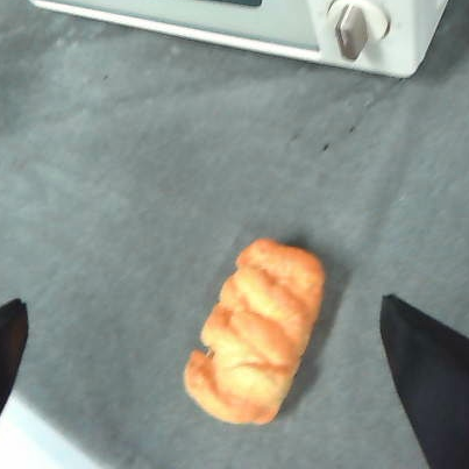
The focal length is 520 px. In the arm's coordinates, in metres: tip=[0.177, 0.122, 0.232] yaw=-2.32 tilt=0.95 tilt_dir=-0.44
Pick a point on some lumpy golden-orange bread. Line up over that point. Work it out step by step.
Lumpy golden-orange bread: pixel (257, 328)
Spot straight below the gripper: (348, 417)
Offset right in the picture ≈ -0.039 m
Offset up in the picture ≈ 0.043 m
Picture right, in the arm's axes = (cos(yaw), sin(yaw)) = (cos(-2.32), sin(-2.32)) = (-0.681, -0.732)
Picture up, in the arm's axes = (-sin(yaw), cos(yaw)) = (0.732, -0.681)
Move = offset right × picture right + offset up × picture up = -0.039 × (-0.681, -0.732) + 0.043 × (0.732, -0.681) = (0.058, -0.001) m
Goal = tip + move = (0.177, 0.122) + (0.058, -0.001) = (0.235, 0.121) m
Length of the move = √(0.058² + (-0.001)²) = 0.058 m
Already lined up (within 0.02 m)? 0.058 ≥ 0.02, so no
